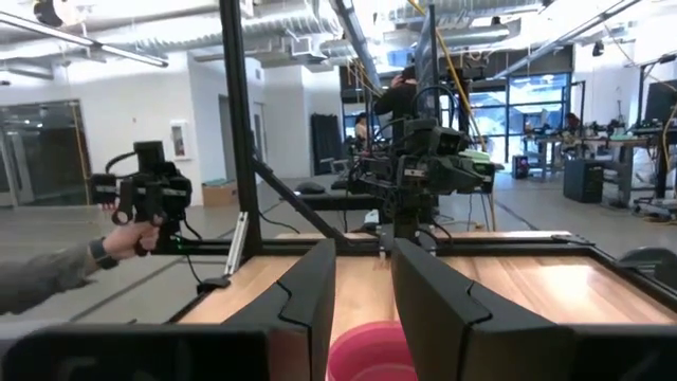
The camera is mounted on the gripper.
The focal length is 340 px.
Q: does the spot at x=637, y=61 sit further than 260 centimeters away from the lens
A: yes
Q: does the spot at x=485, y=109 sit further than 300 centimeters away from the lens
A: yes
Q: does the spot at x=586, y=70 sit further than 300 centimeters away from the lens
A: yes
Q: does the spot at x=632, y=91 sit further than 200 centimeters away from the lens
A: yes
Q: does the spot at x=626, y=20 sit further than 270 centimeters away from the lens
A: yes
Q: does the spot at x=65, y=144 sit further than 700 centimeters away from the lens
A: no
